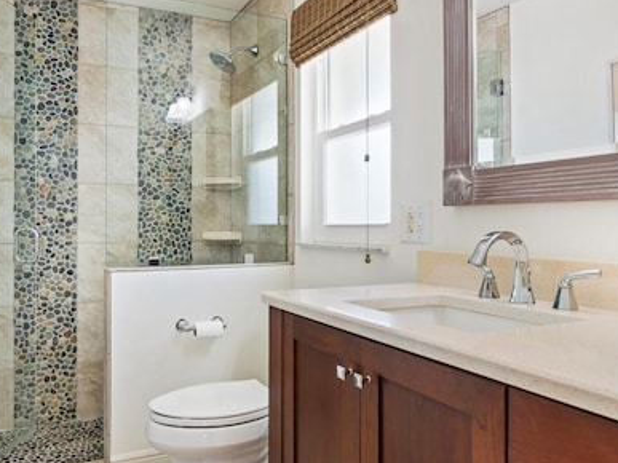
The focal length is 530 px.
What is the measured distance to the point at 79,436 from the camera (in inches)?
105

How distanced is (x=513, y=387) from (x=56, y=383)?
2.75 meters

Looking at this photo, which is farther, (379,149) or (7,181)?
(7,181)

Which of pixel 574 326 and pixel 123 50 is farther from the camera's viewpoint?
pixel 123 50

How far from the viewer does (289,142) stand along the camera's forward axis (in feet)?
8.84

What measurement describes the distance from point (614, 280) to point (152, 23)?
2.26 m

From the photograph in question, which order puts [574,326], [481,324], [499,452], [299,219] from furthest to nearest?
[299,219] > [481,324] > [574,326] > [499,452]

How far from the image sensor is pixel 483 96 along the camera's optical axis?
1.61m

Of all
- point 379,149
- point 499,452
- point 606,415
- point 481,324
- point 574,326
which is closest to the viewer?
point 606,415

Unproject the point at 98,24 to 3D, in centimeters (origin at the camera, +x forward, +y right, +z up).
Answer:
(302, -125, 122)

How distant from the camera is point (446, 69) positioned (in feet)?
5.63

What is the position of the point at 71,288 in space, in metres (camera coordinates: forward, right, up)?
(2.92, -1.36, -0.32)

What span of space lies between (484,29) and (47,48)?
2.40 m

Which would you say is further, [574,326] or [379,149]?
[379,149]

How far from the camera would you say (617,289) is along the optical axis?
1.28 m

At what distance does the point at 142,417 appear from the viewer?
230cm

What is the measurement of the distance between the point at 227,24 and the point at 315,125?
0.74m

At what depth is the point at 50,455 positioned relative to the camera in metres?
2.40

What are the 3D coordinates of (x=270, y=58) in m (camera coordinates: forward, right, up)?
(2.74, -0.20, 0.90)

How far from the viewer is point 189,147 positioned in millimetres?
2608

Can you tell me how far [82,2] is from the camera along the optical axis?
9.78ft

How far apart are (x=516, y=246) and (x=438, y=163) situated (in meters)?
0.49

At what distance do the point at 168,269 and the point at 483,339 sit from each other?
1.71 metres
